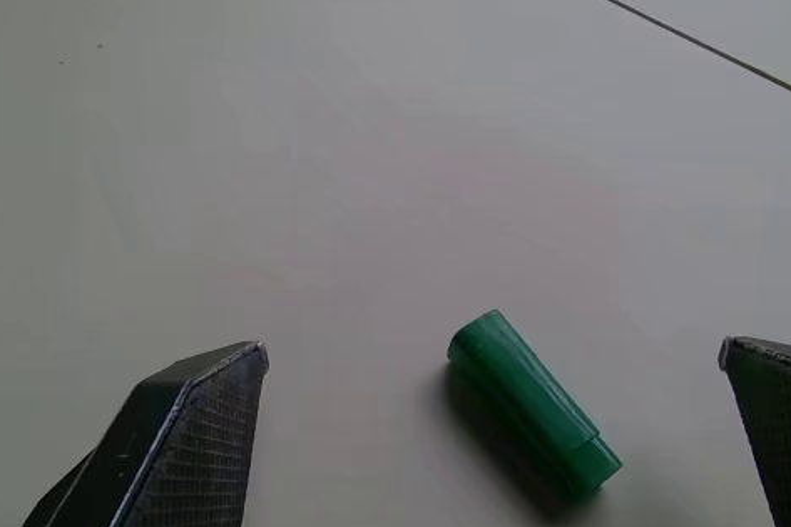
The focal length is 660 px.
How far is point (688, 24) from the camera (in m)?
0.180
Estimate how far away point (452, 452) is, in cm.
11.1
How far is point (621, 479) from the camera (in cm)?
10.8
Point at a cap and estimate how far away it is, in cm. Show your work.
Location: (532, 404)
Edges: (461, 328), (594, 488)
Size in the image = √((594 - 461)² + (488 - 328)²) = 208 px
True size ≈ 3.2 cm
Depth = focal length · true size / size in the image = 660 · 3.2 / 208 = 10.2 cm
